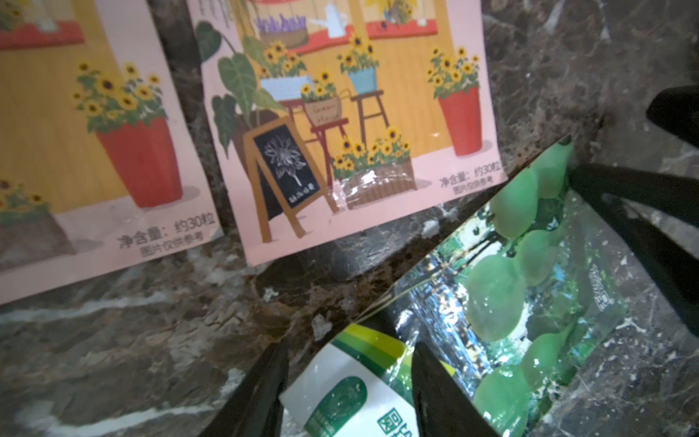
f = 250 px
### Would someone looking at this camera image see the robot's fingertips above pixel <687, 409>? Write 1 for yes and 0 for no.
1

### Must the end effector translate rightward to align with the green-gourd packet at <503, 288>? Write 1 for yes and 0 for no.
1

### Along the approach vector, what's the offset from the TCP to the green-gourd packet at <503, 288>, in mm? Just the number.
28

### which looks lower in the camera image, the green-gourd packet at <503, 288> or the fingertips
the fingertips

